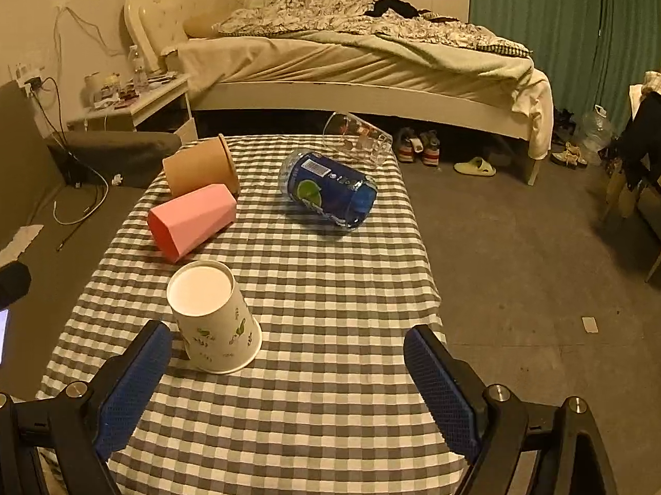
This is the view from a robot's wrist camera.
**Question:** After exchanging the positions of the white paper cup near (215, 320) and the pink cup near (192, 220), would the camera see the pink cup near (192, 220) as the more distant of the two?
**Answer:** No

**Question:** If the pink cup near (192, 220) were perfectly sharp in this shot, would any blur on the white paper cup near (215, 320) come from it being in front of the focus or behind the focus?
**Answer:** In front of the focus

**Question:** If this photo were printed on thin paper and viewed through the back against a light, would the white paper cup near (215, 320) appear to the left or right of the blue packet near (330, 189)?
**Answer:** Right

**Question:** For someone standing behind the camera and looking the same way, is the pink cup near (192, 220) to their right or left?
**Answer:** Left

**Question:** Looking from the camera, should the label 'the pink cup near (192, 220) is on the right of the blue packet near (330, 189)' be rejected?
**Answer:** Yes

**Question:** Would panning the wrist camera slightly left bring the brown paper cup near (199, 166) nearer the image centre?
**Answer:** Yes

